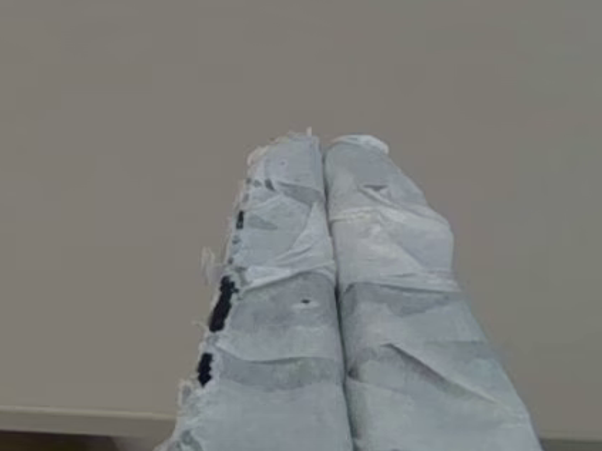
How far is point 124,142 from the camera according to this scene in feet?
0.960

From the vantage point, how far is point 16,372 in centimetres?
24.3

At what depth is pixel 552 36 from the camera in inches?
12.70

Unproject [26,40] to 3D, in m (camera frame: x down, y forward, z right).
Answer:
(-0.064, 0.316, -0.096)

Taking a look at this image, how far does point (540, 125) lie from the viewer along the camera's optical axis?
301mm

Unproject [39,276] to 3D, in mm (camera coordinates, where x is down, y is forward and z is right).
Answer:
(15, 262, -75)

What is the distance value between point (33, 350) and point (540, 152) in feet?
0.541

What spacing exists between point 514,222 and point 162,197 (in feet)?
0.347

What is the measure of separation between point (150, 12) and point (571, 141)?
0.150m

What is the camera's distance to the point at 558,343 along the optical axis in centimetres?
25.8

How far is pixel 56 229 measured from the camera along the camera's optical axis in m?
0.272

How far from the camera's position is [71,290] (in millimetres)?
259

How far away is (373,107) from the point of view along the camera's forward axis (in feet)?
0.998

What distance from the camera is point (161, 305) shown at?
25.8 cm

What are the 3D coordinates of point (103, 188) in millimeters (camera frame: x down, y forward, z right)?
(-11, 282, -61)
